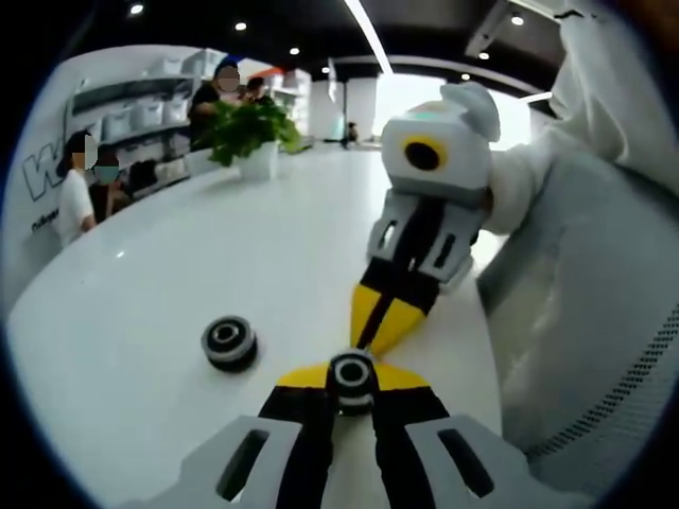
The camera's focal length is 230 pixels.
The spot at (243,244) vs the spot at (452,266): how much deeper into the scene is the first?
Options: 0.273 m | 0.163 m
0.163 m
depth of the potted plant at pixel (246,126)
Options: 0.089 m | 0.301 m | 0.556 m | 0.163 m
0.556 m
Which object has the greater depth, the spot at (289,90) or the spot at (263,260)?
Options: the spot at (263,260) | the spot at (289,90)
the spot at (289,90)
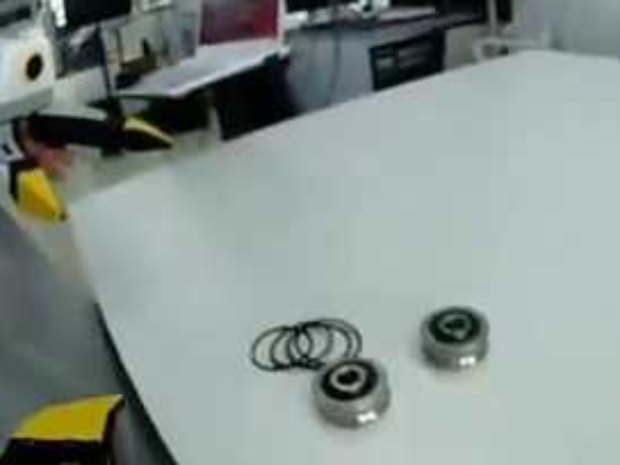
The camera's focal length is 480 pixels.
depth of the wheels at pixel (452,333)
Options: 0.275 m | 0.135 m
0.275 m
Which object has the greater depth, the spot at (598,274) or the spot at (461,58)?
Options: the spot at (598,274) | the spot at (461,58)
the spot at (461,58)
